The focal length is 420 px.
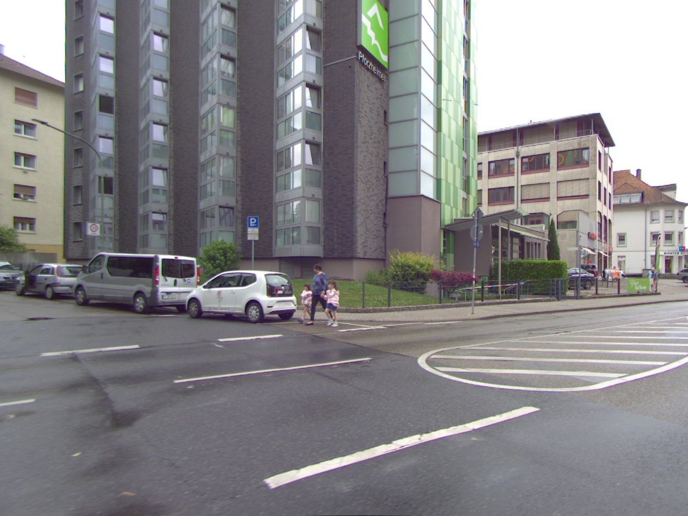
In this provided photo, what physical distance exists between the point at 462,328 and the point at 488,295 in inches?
460

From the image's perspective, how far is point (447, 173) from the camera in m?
25.5

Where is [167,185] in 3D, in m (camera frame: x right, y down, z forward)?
(-10.81, -4.32, 26.57)

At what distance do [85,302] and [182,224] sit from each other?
406 inches

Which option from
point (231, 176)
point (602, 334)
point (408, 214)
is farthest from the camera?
point (231, 176)

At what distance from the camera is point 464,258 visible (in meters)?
25.7

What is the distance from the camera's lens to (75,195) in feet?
107

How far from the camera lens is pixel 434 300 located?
16.3 metres

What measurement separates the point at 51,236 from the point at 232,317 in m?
41.0

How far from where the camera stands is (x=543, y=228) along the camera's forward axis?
35682 millimetres

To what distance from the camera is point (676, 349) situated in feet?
23.4

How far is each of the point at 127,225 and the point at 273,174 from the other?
12.5 meters

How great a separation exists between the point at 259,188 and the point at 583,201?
1361 inches

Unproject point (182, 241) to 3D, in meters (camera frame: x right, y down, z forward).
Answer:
(-9.69, -0.92, 25.87)

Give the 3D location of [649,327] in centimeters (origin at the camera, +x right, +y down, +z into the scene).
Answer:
(758, 164, 1017)

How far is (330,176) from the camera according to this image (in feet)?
66.3

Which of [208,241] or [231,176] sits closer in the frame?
[208,241]

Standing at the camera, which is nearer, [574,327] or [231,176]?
[574,327]

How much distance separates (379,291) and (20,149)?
42.8 metres

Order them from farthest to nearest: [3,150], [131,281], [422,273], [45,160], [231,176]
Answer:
[45,160] > [3,150] > [231,176] > [422,273] > [131,281]

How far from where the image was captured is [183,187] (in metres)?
25.8

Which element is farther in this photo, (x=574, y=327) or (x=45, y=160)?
(x=45, y=160)

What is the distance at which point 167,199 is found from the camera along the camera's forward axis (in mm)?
26527
